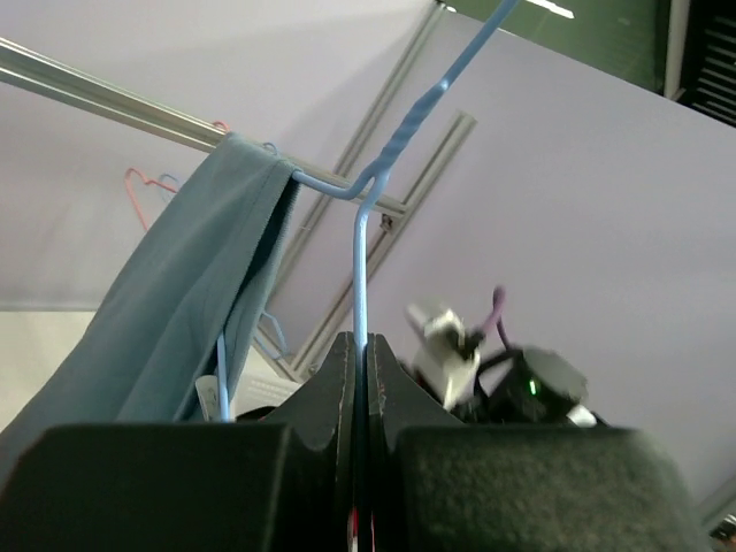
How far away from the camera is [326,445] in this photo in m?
0.042

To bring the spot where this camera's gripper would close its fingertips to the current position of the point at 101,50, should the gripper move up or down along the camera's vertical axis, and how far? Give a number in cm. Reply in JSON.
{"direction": "up", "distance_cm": 37.1}

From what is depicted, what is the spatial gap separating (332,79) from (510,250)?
54.8cm

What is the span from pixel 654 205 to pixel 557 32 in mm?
1629

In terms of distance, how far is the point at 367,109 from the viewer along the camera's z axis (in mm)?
1142

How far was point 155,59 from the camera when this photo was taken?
0.735m

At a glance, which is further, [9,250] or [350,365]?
[9,250]

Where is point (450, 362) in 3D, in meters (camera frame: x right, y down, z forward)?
(0.058, 0.059, 0.320)

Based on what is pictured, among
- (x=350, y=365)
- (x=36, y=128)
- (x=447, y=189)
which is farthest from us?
(x=447, y=189)

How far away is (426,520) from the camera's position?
3.1 centimetres

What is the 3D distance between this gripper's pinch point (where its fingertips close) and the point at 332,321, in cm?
88.8

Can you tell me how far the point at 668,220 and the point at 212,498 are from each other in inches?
35.65

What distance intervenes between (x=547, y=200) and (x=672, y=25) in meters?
2.310

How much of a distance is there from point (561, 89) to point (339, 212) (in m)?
0.587

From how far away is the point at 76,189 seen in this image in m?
0.777

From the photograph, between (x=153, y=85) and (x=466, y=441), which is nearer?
(x=466, y=441)

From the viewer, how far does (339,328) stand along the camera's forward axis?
41.51 inches

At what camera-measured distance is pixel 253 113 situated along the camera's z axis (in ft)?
3.033

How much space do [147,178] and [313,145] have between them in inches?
15.61

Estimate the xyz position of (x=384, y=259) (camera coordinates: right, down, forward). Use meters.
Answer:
(0.033, -0.046, 1.002)

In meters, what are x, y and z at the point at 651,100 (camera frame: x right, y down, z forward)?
(0.495, -0.316, 0.779)

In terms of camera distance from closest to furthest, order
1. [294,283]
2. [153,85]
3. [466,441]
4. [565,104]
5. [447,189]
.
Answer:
[466,441]
[153,85]
[565,104]
[447,189]
[294,283]

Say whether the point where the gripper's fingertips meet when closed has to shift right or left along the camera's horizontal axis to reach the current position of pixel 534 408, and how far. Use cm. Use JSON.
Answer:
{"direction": "right", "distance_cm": 12.2}

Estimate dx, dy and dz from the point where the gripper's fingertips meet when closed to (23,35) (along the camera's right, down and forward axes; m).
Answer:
(-0.469, -0.353, 0.456)

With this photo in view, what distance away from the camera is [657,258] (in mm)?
767

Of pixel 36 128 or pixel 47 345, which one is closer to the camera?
pixel 36 128

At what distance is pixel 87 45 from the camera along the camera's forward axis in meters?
0.661
